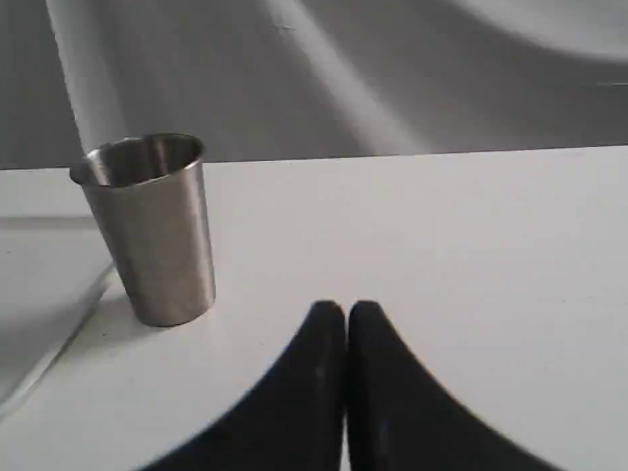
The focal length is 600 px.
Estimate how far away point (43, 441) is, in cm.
34.9
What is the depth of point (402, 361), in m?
0.091
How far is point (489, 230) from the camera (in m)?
0.539
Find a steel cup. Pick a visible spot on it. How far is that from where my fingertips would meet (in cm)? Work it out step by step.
Where the fingertips would meet: pixel (351, 349), depth: about 12.1 cm
Steel cup: pixel (151, 227), depth: about 39.8 cm
Forward = object depth - fingertip depth = 39.8 - 12.1 = 27.7 cm
Right of the fingertips: about -12.7 cm
Down from the fingertips: about -2.1 cm
Total distance = sqrt(forward^2 + right^2 + down^2) = sqrt(27.7^2 + (-12.7)^2 + (-2.1)^2) = 30.5 cm
